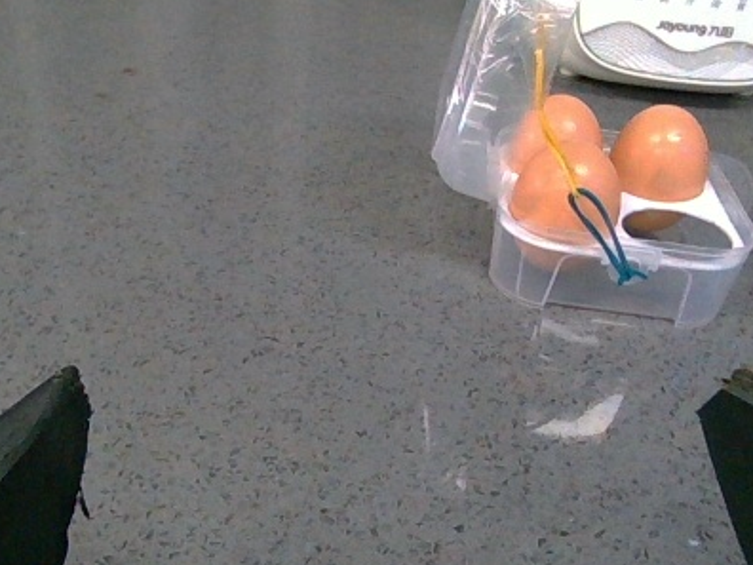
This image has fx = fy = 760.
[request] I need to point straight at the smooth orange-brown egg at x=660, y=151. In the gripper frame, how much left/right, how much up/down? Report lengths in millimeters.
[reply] Right 134 mm, then down 60 mm.
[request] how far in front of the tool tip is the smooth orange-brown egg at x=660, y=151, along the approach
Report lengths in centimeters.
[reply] About 22.1 cm.
